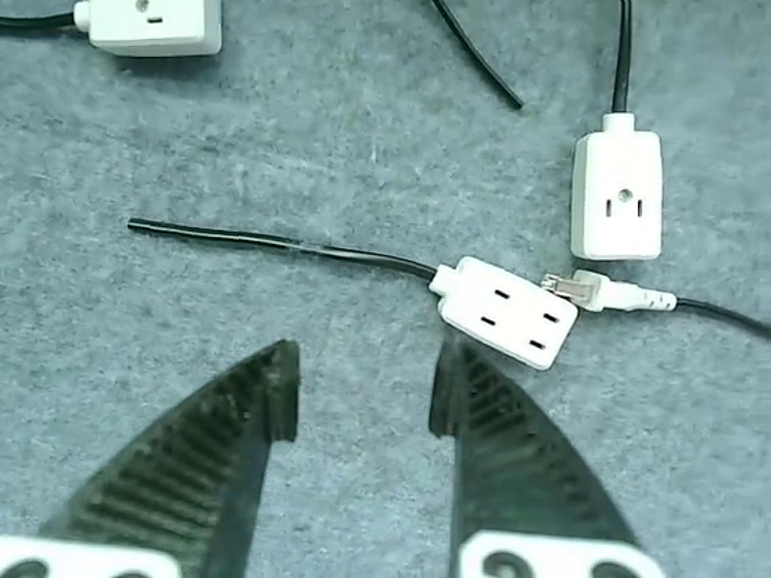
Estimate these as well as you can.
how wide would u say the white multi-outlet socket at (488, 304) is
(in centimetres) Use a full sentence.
Width-wise, the white multi-outlet socket at (488, 304) comes in at 2.9 centimetres.

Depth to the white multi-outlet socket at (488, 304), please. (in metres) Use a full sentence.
The range from the camera to the white multi-outlet socket at (488, 304) is 0.250 metres.

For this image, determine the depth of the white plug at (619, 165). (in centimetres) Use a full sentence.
From where the picture was taken, the white plug at (619, 165) is about 24.3 centimetres away.

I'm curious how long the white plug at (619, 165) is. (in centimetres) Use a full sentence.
The longest measurement of the white plug at (619, 165) is around 5.7 centimetres.

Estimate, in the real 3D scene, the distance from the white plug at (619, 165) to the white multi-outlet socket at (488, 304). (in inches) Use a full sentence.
The distance separating the white plug at (619, 165) and the white multi-outlet socket at (488, 304) is roughly 2.9 inches.

